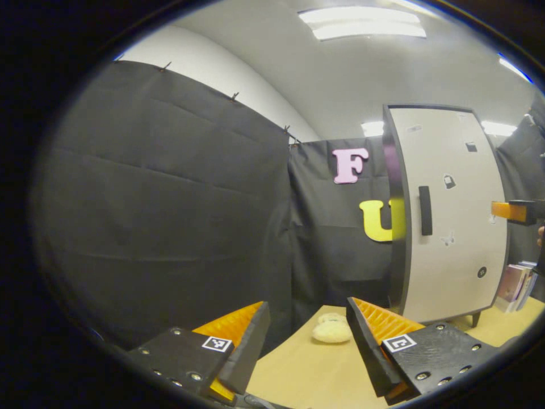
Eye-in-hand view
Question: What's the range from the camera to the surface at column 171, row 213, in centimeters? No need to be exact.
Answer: 65

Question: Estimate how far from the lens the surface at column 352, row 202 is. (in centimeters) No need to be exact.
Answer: 111

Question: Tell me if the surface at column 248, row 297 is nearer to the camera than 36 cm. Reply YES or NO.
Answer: NO

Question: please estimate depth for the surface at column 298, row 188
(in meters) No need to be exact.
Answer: 1.26

